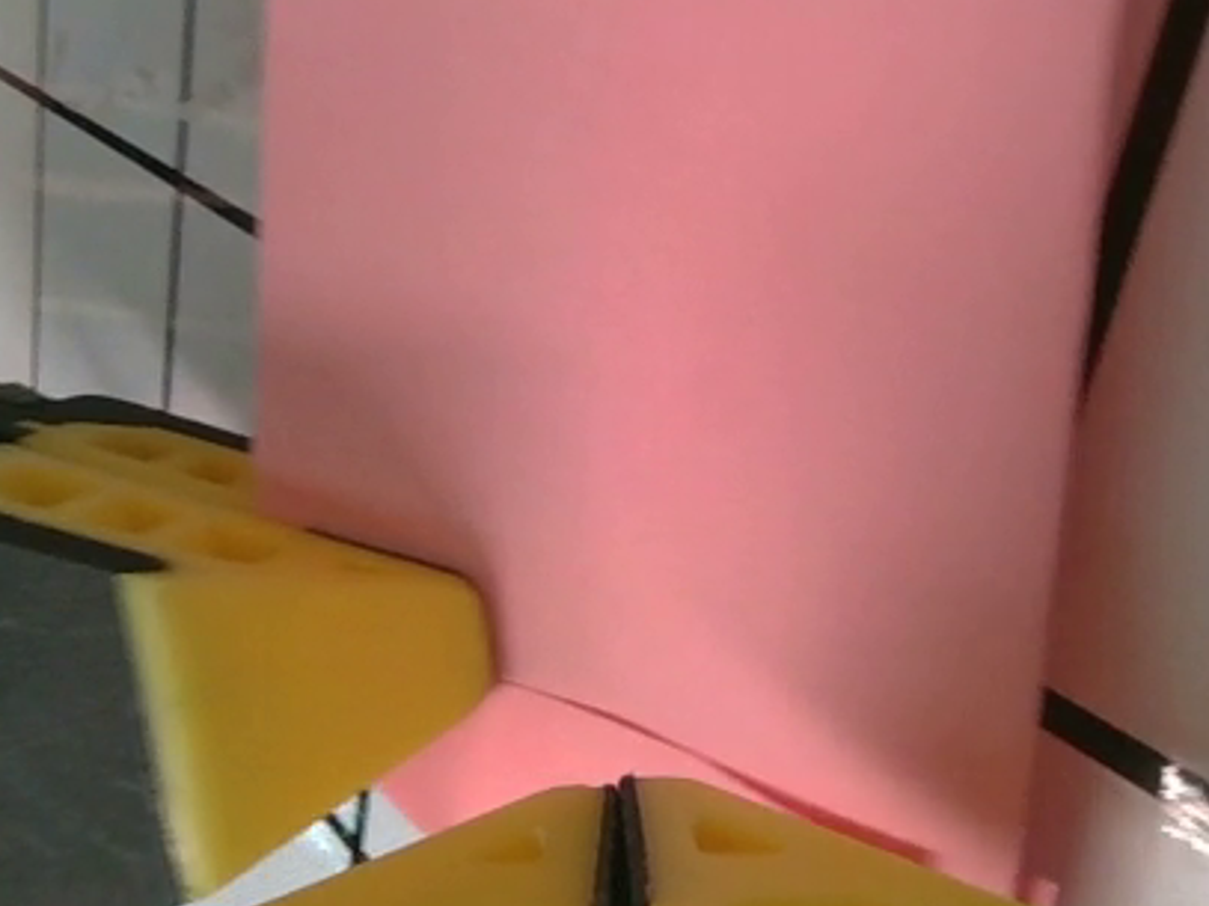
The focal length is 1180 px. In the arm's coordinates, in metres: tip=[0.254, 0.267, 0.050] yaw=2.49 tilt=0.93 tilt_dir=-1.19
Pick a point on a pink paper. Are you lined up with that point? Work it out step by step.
Pink paper: pixel (693, 10)
Spot straight below the gripper: (882, 746)
Gap right in the picture ≈ -0.015 m
Gap up in the picture ≈ 0.073 m
Picture right, in the arm's axes = (cos(yaw), sin(yaw)) = (cos(2.49), sin(2.49)) = (-0.795, 0.606)
Picture up, in the arm's axes = (-sin(yaw), cos(yaw)) = (-0.606, -0.795)
Move = gap right × picture right + gap up × picture up = -0.015 × (-0.795, 0.606) + 0.073 × (-0.606, -0.795) = (-0.032, -0.067) m
Target = tip + move = (0.254, 0.267) + (-0.032, -0.067) = (0.222, 0.200) m
Length of the move = √((-0.032)² + (-0.067)²) = 0.074 m
Lined up (within 0.02 m)? 0.074 ≥ 0.02, so no
